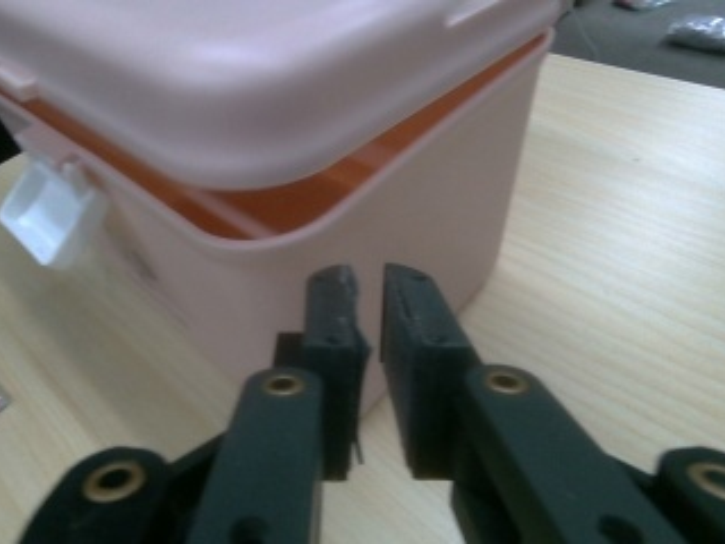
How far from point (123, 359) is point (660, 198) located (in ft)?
1.058

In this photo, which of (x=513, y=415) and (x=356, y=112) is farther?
(x=356, y=112)

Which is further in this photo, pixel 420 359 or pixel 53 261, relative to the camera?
pixel 53 261

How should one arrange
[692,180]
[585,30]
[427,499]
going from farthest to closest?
[585,30] → [692,180] → [427,499]

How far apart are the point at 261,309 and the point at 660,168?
11.95 inches

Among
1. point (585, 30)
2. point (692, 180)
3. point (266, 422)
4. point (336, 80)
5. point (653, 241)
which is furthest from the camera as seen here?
point (585, 30)

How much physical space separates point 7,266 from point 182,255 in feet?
0.758

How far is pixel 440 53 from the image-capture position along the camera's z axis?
0.128 meters

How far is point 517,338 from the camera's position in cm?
24.9

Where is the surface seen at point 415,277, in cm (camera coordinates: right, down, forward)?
(1.0, 0.1, 9.6)

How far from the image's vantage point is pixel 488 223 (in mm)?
224

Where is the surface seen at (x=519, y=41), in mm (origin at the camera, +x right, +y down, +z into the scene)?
(49, -72, 158)

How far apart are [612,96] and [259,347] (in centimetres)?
35.4

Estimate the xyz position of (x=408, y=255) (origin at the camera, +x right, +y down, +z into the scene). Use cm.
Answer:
(1.5, -0.6, 17.1)

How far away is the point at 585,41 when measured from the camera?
1731 millimetres

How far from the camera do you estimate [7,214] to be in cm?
17.4

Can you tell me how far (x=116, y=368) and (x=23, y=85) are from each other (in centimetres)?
15.4

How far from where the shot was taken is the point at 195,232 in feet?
0.405

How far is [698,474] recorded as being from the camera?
2.29 inches

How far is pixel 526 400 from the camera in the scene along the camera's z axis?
67mm

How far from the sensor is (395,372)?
8.5 cm

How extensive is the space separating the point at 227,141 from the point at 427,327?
55 mm

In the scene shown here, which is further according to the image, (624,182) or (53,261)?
(624,182)
